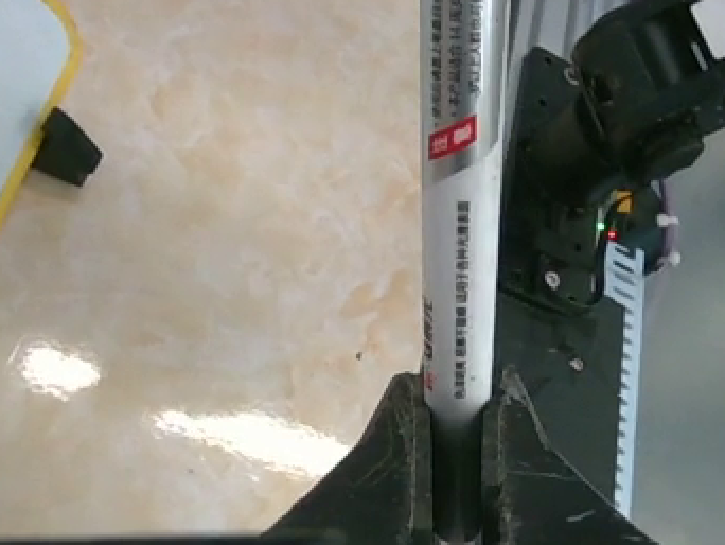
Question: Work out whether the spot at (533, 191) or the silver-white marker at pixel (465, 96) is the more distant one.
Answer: spot at (533, 191)

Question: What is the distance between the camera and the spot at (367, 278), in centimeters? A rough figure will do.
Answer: 46

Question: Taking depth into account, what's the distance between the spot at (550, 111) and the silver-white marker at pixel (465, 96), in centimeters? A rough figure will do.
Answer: 48

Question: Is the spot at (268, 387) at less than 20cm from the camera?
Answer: No

